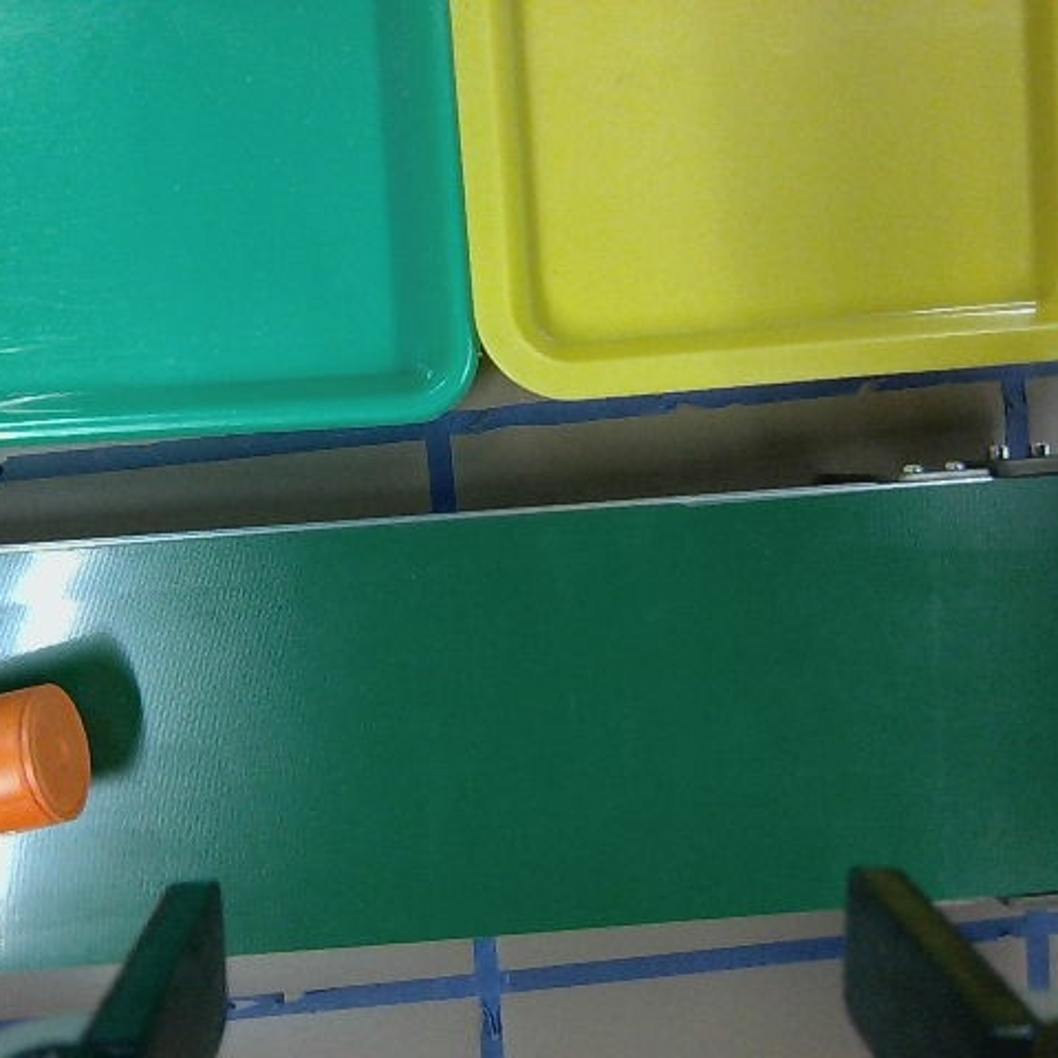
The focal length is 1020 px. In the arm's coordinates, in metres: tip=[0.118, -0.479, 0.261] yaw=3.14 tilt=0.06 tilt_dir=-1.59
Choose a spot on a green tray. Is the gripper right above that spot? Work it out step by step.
Green tray: at (98, 219)
Where the gripper would land: (489, 680)
Gap right in the image ≈ -0.149 m
Gap up in the image ≈ 0.177 m
Image right, in the arm's axes = (cos(yaw), sin(yaw)) = (cos(3.14), sin(3.14)) = (-1.000, 0.002)
Image up, in the arm's axes = (-sin(yaw), cos(yaw)) = (-0.002, -1.000)
Move = gap right × image right + gap up × image up = -0.149 × (-1.000, 0.002) + 0.177 × (-0.002, -1.000) = (0.149, -0.177) m
Goal = tip + move = (0.118, -0.479) + (0.149, -0.177) = (0.267, -0.656) m
Length of the move = √(0.149² + (-0.177)²) = 0.231 m
Lined up (within 0.02 m)? 0.231 ≥ 0.02, so no
